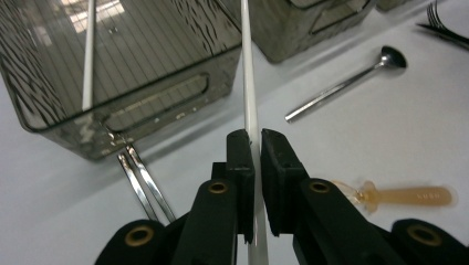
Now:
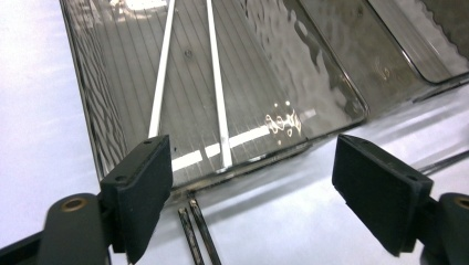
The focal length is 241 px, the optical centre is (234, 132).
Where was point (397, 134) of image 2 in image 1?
[309, 67]
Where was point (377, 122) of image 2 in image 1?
[290, 59]
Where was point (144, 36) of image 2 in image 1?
[70, 22]
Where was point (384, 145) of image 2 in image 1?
[298, 77]
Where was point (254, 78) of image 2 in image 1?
[175, 41]
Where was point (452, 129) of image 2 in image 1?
[358, 56]
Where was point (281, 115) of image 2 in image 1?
hidden
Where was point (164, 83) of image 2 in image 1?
[93, 57]
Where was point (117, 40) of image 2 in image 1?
[45, 28]
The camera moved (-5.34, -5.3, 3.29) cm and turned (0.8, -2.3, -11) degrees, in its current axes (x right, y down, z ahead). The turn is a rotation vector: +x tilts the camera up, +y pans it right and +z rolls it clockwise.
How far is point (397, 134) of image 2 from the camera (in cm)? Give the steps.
In image 1: (309, 67)
Lens distortion: small
With the camera's turn undone = (309, 67) rotated by (-0.8, 2.3, 11) degrees = (330, 86)
Parallax in x = 330 - 397 = -67 px
Pixels from centre = 330 - 234 = 96 px
Depth = (focal length × move right - pixels from centre × move ahead) / parallax = (241 × (-5.34) - 96 × 3.29) / (-67) = (-1286.94 - 315.84) / (-67) = -1602.78 / (-67) = 23.9 cm
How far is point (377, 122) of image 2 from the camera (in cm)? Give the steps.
In image 1: (290, 59)
Lens distortion: small
With the camera's turn undone = (290, 59) rotated by (-0.8, 2.3, 11) degrees = (313, 75)
Parallax in x = 313 - 377 = -64 px
Pixels from centre = 313 - 234 = 79 px
Depth = (focal length × move right - pixels from centre × move ahead) / parallax = (241 × (-5.34) - 79 × 3.29) / (-64) = (-1286.94 - 259.91) / (-64) = -1546.85 / (-64) = 24.2 cm
